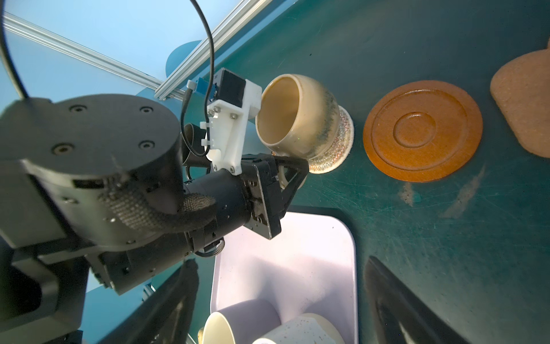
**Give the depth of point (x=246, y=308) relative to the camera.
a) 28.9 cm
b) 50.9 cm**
a)

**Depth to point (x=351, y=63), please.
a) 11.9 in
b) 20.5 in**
a)

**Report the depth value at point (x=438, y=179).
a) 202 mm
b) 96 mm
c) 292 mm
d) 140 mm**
a)

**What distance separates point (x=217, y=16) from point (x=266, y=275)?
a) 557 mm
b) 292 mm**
a)

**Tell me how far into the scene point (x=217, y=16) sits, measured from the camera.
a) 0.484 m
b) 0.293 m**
a)

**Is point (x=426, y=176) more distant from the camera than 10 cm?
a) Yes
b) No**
a)

